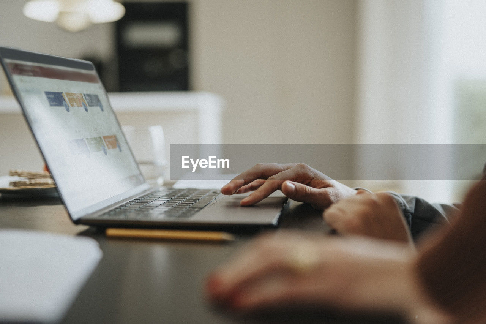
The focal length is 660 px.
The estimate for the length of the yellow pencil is 15.6 cm.
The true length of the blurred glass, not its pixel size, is 11.5 cm.
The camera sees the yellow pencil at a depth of 79.5 cm.
